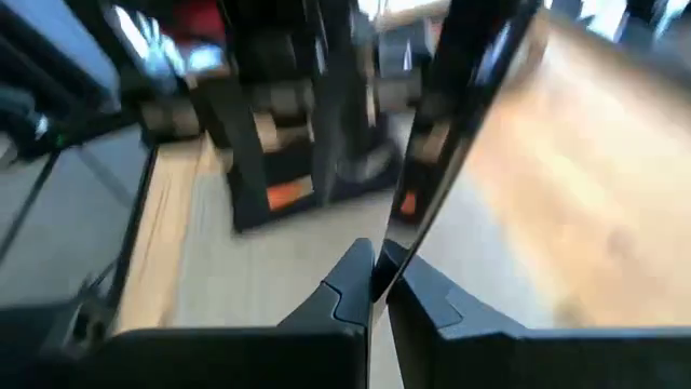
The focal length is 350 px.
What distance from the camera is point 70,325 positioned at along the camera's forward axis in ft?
1.144

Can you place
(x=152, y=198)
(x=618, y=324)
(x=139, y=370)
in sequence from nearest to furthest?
(x=139, y=370) → (x=618, y=324) → (x=152, y=198)

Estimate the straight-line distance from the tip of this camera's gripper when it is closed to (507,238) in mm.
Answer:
270

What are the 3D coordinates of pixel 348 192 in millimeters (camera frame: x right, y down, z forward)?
(5, -4, 417)

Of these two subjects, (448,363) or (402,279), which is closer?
(448,363)

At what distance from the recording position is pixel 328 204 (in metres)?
0.412

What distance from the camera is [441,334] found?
56 mm

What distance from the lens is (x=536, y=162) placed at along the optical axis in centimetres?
38.4

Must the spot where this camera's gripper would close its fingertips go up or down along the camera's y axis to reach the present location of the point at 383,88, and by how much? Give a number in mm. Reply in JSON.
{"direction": "up", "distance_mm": 87}

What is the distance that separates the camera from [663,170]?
34.5 centimetres

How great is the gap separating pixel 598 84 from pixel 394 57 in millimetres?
368

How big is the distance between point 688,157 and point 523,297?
0.235m

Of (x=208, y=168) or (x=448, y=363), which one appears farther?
(x=208, y=168)

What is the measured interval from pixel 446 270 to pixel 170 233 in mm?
339

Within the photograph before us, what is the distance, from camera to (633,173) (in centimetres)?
35.1

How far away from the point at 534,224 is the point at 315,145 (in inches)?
10.05

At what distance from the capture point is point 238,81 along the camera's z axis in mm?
193

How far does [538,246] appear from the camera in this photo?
1.066 feet

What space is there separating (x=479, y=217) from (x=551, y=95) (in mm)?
213

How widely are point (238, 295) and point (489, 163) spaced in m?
0.310

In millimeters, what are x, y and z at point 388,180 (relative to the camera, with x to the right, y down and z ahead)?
(52, -17, 413)

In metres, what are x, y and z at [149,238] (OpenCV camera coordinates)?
(-0.251, 0.055, 0.450)

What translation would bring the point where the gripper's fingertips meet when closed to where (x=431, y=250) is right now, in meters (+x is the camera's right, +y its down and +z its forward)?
(0.076, 0.035, 0.237)

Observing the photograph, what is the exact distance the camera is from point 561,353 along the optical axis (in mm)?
34

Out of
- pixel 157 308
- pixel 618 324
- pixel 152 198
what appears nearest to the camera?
pixel 618 324

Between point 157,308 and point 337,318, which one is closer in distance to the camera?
point 337,318

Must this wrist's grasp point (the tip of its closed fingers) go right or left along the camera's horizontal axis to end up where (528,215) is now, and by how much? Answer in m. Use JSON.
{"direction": "right", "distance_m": 0.173}
